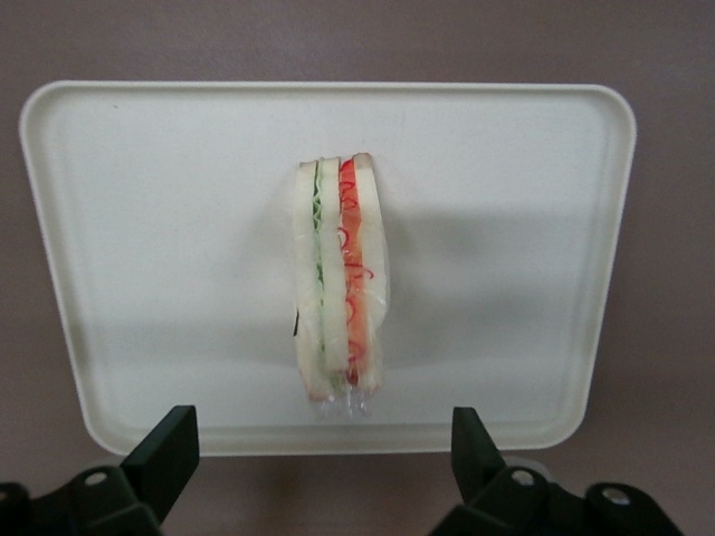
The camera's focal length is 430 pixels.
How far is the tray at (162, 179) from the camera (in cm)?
29.5
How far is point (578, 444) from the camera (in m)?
0.355
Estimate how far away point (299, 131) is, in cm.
27.4
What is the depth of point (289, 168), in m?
0.281
